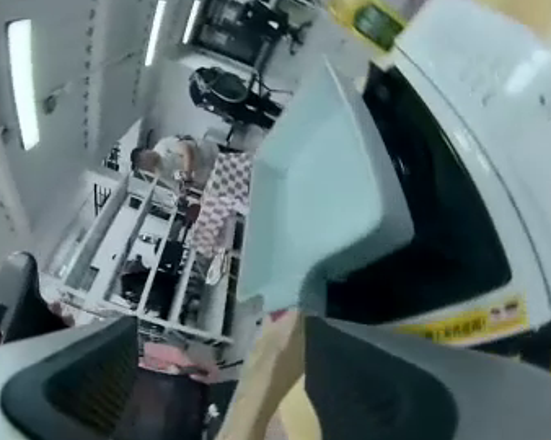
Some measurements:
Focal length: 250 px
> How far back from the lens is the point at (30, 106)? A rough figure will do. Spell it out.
one hundred twenty-nine centimetres
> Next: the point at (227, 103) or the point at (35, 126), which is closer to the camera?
the point at (35, 126)
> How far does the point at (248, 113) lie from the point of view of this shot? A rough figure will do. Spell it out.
two hundred eighty-seven centimetres
